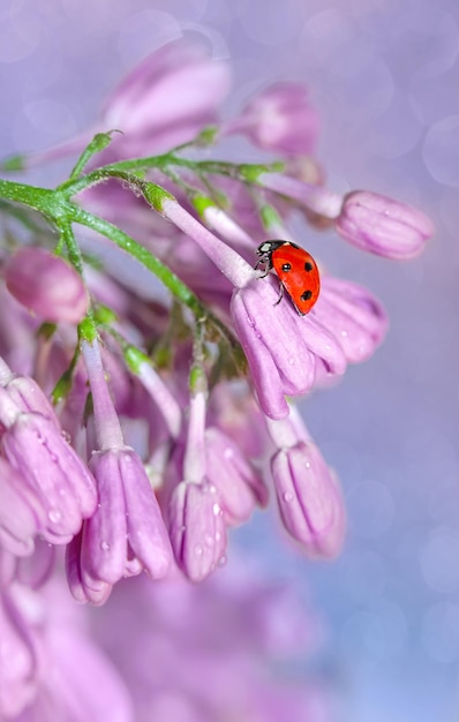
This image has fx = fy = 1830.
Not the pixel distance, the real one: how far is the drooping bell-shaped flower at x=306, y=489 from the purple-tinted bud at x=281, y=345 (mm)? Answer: 17mm
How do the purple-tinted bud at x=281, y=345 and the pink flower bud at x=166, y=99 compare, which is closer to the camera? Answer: The purple-tinted bud
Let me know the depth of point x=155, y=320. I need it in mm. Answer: 165mm
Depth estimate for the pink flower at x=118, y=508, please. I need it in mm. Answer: 133mm
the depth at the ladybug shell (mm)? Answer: 133mm
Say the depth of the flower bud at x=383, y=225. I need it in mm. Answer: 147mm
